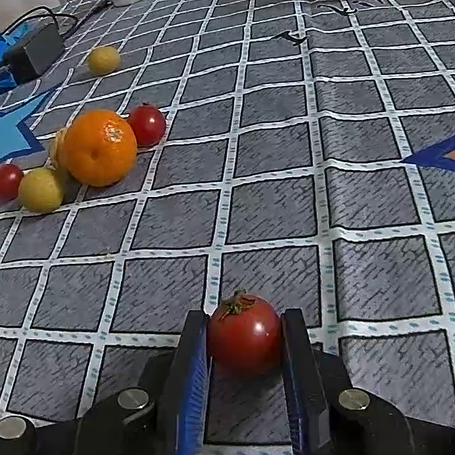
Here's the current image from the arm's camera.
Comparing the tomato at column 243, row 333 with the yellow-green fruit at column 39, row 188, the nearer to the camera is the tomato.
A gripper closing on the tomato at column 243, row 333 needs an opening of about 2 cm.
As the crow flies, the orange at column 98, row 146 to the yellow-green fruit at column 39, row 188 is 4 cm.
